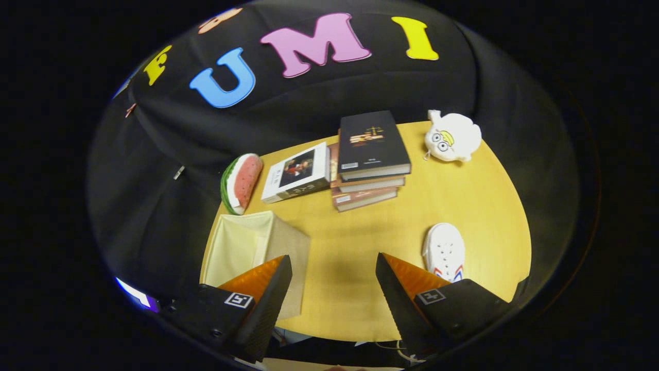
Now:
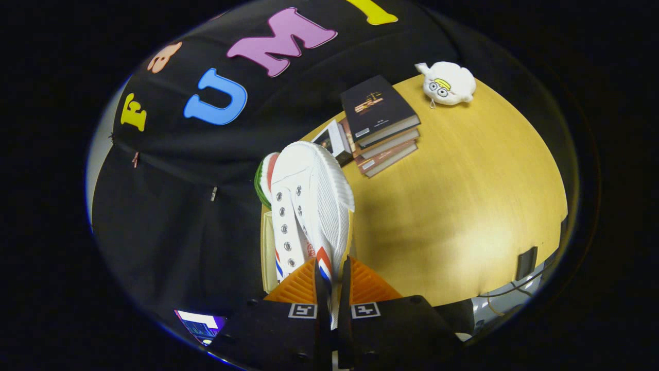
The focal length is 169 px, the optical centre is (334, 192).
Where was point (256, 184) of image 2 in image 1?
[223, 179]
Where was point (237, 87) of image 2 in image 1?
[249, 76]
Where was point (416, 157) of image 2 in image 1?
[392, 204]
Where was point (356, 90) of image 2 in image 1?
[359, 119]
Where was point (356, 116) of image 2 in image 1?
[349, 146]
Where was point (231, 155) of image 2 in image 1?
[211, 141]
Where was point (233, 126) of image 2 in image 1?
[226, 113]
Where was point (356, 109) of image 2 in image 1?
[352, 139]
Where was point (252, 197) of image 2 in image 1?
[214, 190]
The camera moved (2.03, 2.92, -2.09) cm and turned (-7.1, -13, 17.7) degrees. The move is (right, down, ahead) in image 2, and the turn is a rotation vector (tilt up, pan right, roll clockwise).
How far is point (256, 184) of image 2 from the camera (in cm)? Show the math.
Match in image 1: (223, 179)
Lens distortion: too large to triangulate
Depth by eye ≈ 67.4 cm
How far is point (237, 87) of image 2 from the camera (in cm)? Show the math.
Match in image 1: (249, 76)
Lens distortion: too large to triangulate
Depth by eye ≈ 52.7 cm
